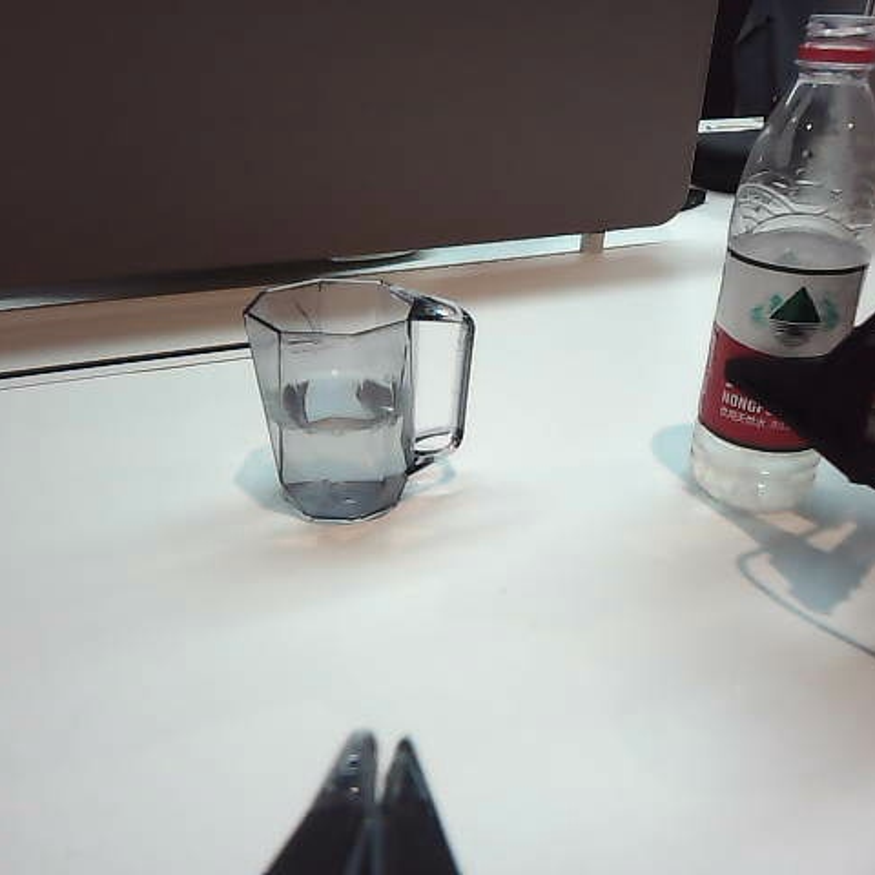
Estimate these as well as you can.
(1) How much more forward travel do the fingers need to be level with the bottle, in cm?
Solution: 30.4cm
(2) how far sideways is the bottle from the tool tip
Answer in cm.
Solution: right by 15.6cm
